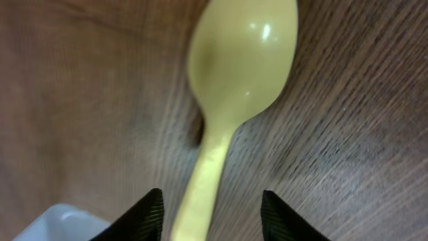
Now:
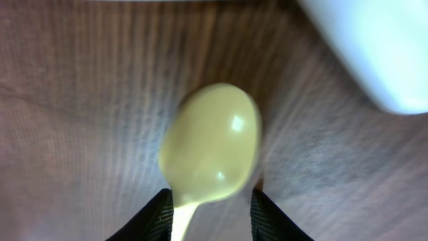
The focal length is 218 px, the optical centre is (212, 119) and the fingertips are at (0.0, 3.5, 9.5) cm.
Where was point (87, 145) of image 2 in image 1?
[149, 74]
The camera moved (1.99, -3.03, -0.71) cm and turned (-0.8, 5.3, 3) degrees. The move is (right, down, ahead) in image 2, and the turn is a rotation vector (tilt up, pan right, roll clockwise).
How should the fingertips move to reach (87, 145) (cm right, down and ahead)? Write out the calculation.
Same point in image 1: (149, 74)
Lens distortion: small
With the camera's turn undone = (149, 74) rotated by (0.8, -5.3, -3) degrees = (124, 73)
Shift in y = 73 - 145 = -72 px
Pixels from centre = 73 - 119 = -46 px
Depth = (focal length * move down - pixels from centre * move ahead) / shift = (218 * (-3.03) - (-46) * (-0.71)) / (-72) = (-660.54 - 32.66) / (-72) = -693.2 / (-72) = 9.6 cm
Right of the camera = (x - centre x) * depth / focal length = (87 - 212) * 9.6 / 218 = -5.5 cm
Down from the camera = (y - centre y) * depth / focal length = (145 - 119) * 9.6 / 218 = 1.1 cm
Offset = (right, down, depth) - fingertips = (-5.5, 1.1, 9.6) - (0.0, 3.5, 9.5) = (-5.5, -2.4, 0.1) cm
Is that point where the fingertips would close? no
